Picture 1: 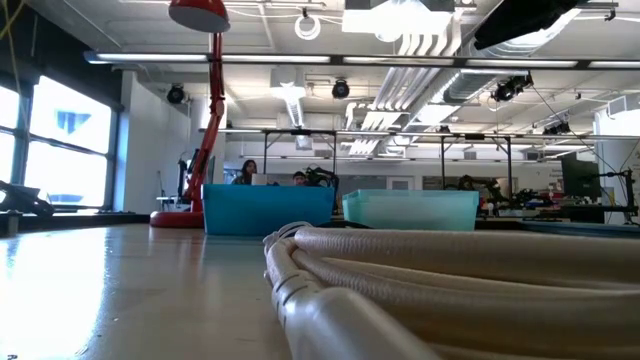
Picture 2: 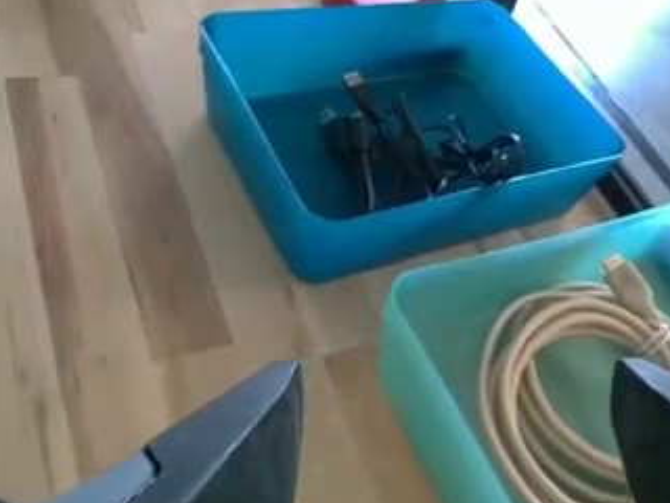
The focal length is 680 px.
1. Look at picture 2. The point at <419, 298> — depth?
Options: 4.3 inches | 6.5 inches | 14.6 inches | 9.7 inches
14.6 inches
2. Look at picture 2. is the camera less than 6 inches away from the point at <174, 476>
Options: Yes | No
Yes
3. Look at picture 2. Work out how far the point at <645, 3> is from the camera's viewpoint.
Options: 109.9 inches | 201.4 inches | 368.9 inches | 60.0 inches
109.9 inches
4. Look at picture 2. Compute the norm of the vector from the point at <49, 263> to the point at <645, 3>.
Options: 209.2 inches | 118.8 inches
118.8 inches
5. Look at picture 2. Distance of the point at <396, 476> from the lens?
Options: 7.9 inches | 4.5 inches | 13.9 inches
13.9 inches
